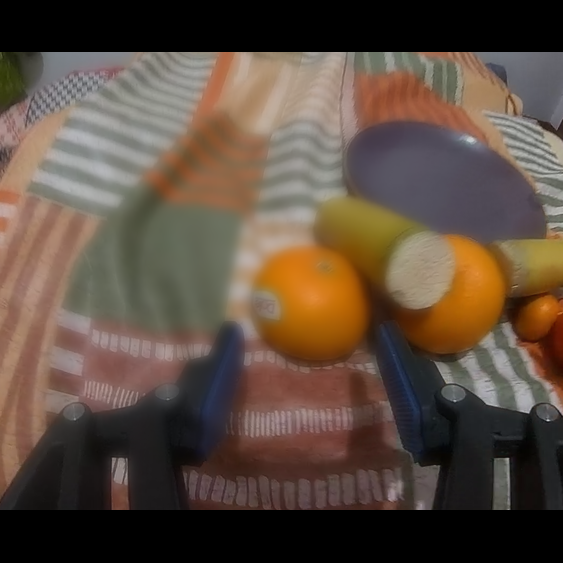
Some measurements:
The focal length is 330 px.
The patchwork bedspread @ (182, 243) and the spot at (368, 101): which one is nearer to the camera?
the patchwork bedspread @ (182, 243)
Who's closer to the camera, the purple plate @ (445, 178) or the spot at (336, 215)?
the spot at (336, 215)
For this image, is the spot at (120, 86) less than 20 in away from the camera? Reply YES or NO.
YES
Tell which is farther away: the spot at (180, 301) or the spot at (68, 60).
the spot at (68, 60)
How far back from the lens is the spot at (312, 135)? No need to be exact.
~11 in
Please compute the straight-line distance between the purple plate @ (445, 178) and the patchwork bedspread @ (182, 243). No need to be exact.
~9 in
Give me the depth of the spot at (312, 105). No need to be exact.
~11 in
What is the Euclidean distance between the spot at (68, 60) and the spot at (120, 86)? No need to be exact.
~50 in
